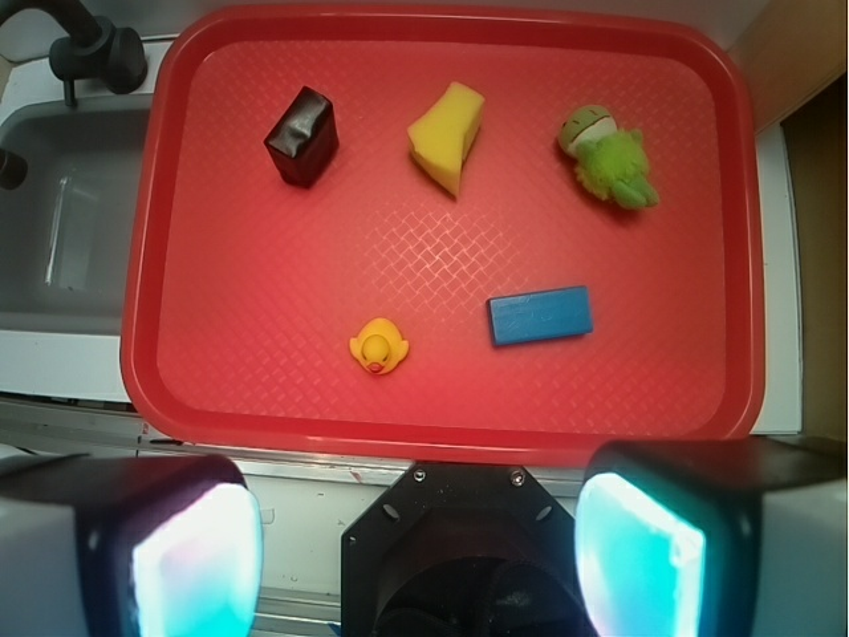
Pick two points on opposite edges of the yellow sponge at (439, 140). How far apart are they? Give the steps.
Real size ≈ 6.2 cm
Edges: (428, 175), (458, 82)
Size in pixels = √((458 − 428)² + (175 − 82)²) = 98 px
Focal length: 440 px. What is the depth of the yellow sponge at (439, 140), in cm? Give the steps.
Distance = focal length × real size / size in pixels = 440 × 6.2 / 98 = 27.8 cm
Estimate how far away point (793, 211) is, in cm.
29.0
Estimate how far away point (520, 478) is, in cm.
26.4
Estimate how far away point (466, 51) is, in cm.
30.4
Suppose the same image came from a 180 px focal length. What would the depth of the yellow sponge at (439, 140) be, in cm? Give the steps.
Distance = focal length × real size / size in pixels = 180 × 6.2 / 98 = 11.4 cm
